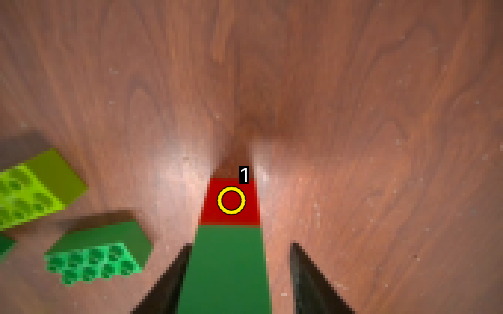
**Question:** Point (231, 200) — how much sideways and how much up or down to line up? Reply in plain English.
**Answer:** The alignment correction needed for point (231, 200) in the gripper frame is 8 millimetres to the left and 20 millimetres up.

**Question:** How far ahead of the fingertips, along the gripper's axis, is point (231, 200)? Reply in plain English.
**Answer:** The remaining forward travel before the fingers are even with point (231, 200) is 16 millimetres.

